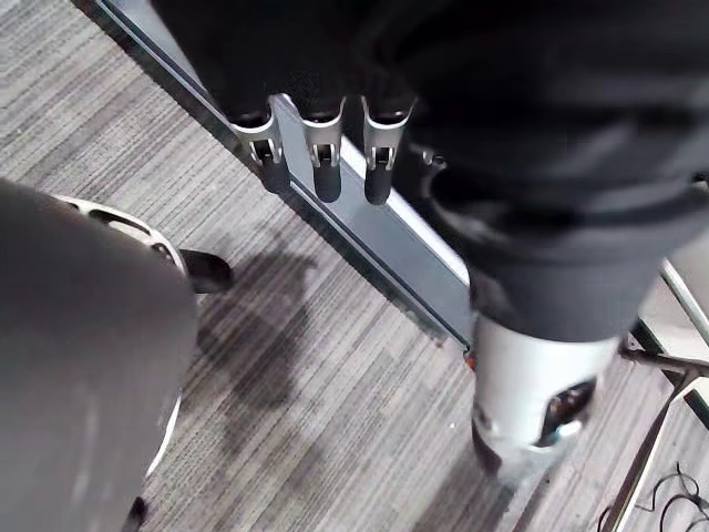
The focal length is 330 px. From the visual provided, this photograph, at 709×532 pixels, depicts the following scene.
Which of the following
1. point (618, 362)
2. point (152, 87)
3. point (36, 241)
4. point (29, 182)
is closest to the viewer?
point (36, 241)

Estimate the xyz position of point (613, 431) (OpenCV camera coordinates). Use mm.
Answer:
(563, 352, 757)

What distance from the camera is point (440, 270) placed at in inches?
19.95

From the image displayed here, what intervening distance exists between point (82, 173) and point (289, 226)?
0.981 ft

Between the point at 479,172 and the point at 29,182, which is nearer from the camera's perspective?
the point at 479,172

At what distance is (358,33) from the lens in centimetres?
6.2

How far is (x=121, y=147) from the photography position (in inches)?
19.62

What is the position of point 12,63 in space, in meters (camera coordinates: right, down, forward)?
(-0.496, -0.299, 0.459)

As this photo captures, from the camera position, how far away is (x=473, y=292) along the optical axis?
0.281 ft

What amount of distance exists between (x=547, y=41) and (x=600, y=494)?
1012mm

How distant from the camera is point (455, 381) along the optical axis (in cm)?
64.4

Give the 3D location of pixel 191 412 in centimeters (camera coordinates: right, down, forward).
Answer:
(-26.6, 21.1, 51.7)

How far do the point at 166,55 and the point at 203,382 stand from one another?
44.9 centimetres

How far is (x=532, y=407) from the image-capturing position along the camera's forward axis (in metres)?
0.094

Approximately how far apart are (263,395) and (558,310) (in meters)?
0.548

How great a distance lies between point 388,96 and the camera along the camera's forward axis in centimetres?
9.4

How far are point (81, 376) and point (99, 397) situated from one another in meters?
0.013

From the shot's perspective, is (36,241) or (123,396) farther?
(123,396)

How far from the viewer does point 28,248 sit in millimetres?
113

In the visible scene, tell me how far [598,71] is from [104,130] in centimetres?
63.7

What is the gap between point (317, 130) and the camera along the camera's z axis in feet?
0.461

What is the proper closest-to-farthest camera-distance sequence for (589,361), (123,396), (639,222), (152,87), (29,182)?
(639,222) → (589,361) → (123,396) → (29,182) → (152,87)

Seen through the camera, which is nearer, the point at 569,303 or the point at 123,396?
the point at 569,303
